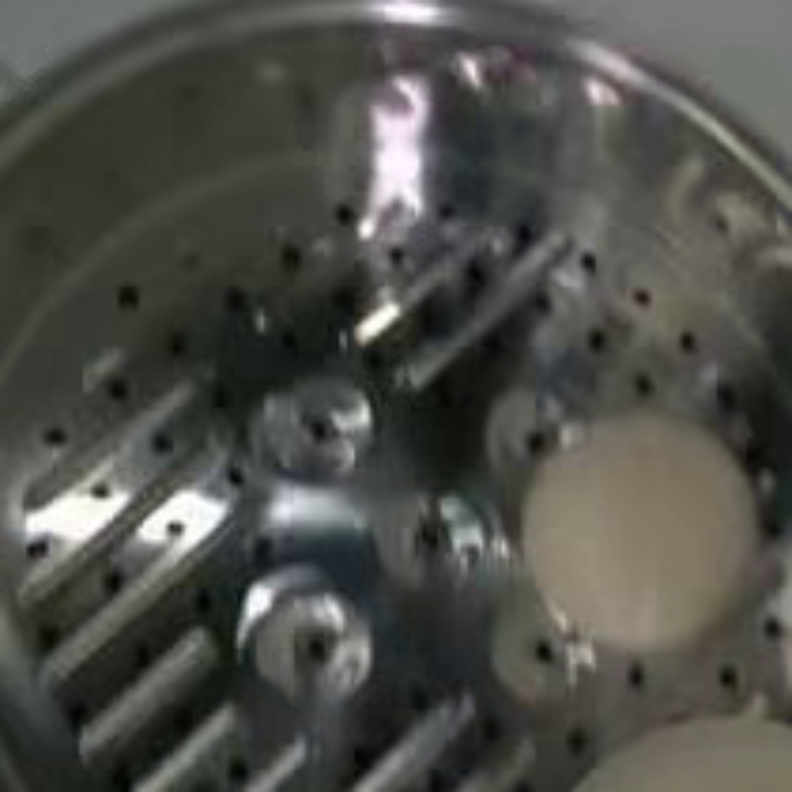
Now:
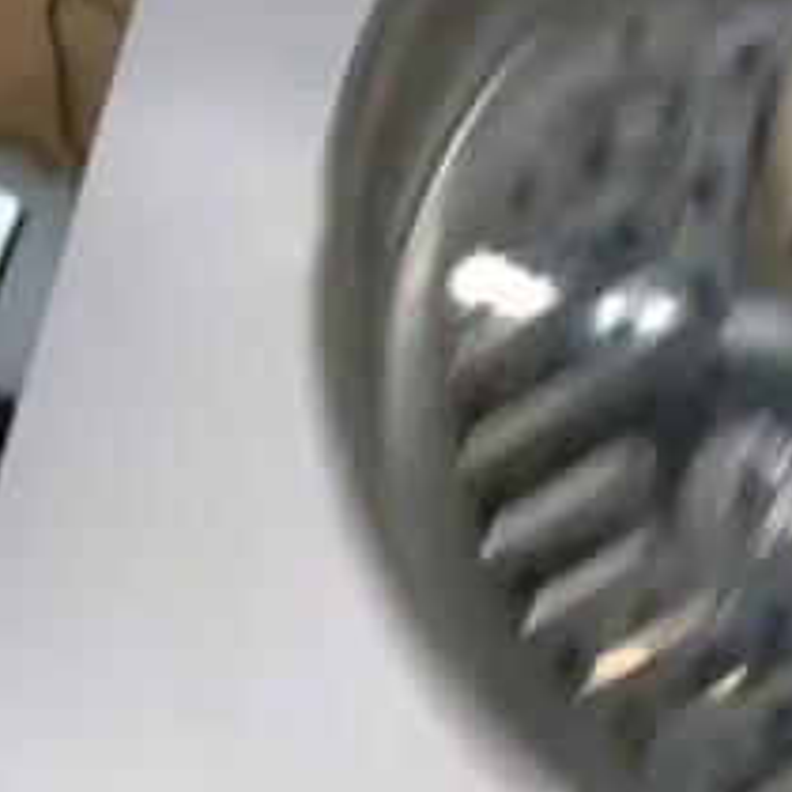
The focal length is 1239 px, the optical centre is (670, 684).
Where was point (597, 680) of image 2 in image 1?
out of view
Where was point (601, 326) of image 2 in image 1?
[152, 531]
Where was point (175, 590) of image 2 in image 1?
out of view
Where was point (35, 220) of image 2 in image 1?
out of view
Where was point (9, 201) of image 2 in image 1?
out of view
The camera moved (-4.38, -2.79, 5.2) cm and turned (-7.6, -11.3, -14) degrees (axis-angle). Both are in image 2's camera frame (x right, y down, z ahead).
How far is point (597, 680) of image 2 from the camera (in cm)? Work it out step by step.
In image 1: out of view, so can't triangulate
Estimated depth ~ 33.4 cm
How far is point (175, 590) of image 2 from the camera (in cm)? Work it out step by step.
In image 1: out of view, so can't triangulate
Estimated depth ~ 47.0 cm
